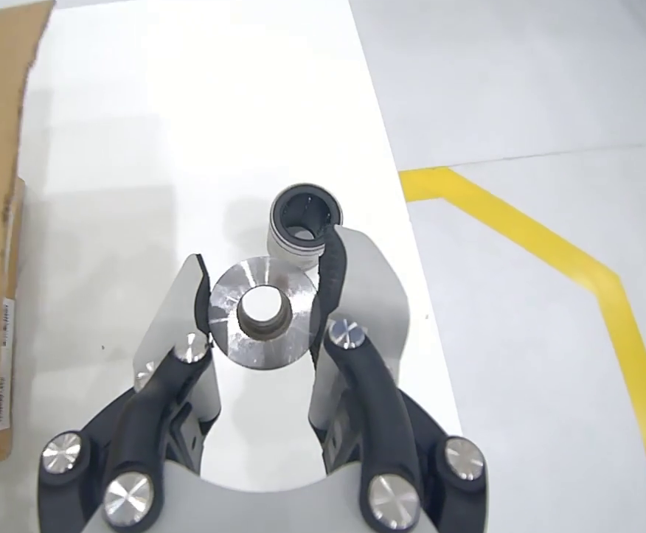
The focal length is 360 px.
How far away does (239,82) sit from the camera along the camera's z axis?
34.4 centimetres

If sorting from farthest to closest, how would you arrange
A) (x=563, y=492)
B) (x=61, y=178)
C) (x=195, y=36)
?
(x=563, y=492) → (x=195, y=36) → (x=61, y=178)

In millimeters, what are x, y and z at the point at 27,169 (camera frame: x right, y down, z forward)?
(-276, -91, 288)

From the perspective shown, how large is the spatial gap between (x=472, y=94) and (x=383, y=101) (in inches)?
11.83

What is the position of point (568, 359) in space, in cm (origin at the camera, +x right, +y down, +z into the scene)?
(63.5, 24.1, 96.1)

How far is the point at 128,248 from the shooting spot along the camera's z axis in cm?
28.9

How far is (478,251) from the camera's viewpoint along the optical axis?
1.00 m

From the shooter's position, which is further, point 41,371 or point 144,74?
point 144,74

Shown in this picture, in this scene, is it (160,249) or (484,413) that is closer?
(160,249)

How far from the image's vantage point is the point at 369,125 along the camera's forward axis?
0.35m

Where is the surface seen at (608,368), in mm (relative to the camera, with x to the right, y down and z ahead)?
(750, 268, 971)

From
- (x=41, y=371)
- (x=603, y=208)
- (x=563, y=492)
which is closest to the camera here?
(x=41, y=371)

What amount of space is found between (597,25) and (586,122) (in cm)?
51.4

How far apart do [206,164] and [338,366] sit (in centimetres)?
28.8

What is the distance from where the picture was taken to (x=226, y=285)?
4.32 inches

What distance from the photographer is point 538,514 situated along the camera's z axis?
851mm

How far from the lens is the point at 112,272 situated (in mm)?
282

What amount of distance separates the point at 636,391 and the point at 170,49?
129.5 centimetres

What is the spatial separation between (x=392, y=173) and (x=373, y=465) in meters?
0.31

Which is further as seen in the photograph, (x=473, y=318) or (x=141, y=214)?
(x=473, y=318)

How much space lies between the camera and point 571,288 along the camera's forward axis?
40.00 inches

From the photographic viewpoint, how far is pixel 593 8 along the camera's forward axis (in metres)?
1.38

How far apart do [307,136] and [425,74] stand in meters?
1.02
